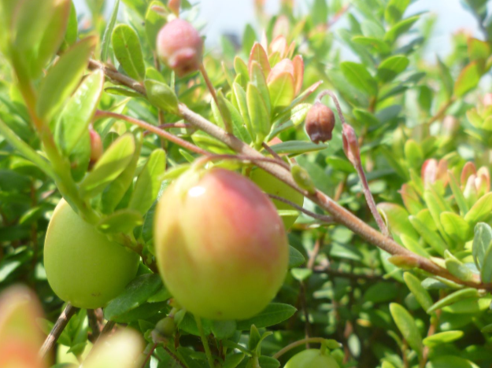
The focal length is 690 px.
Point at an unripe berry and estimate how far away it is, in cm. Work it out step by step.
Pixel: (220, 245)
Edges: (192, 171), (247, 318)
Span in the image = √((247 - 192)² + (318 - 171)²) = 157 px
Actual span ≈ 1.5 cm
Distance = focal length × actual span / span in the image = 690 × 1.5 / 157 = 6.6 cm
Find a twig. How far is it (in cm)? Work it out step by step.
Pixel: (356, 160)
Edges: (327, 90), (386, 236)
Span in the image = √((386 - 327)² + (236 - 90)²) = 157 px
Actual span ≈ 2.0 cm
Distance = focal length × actual span / span in the image = 690 × 2.0 / 157 = 8.8 cm
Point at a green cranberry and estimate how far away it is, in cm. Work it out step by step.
Pixel: (84, 261)
Edges: (50, 221), (115, 296)
Span in the image = √((115 - 50)² + (296 - 221)²) = 99 px
Actual span ≈ 1.2 cm
Distance = focal length × actual span / span in the image = 690 × 1.2 / 99 = 8.4 cm
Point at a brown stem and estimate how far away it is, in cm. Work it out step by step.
Pixel: (153, 130)
Edges: (98, 109), (210, 153)
Span in the image = √((210 - 98)² + (153 - 109)²) = 120 px
Actual span ≈ 1.4 cm
Distance = focal length × actual span / span in the image = 690 × 1.4 / 120 = 8.0 cm
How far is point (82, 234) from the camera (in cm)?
8.3
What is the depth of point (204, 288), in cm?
6.8
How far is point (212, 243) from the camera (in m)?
0.067
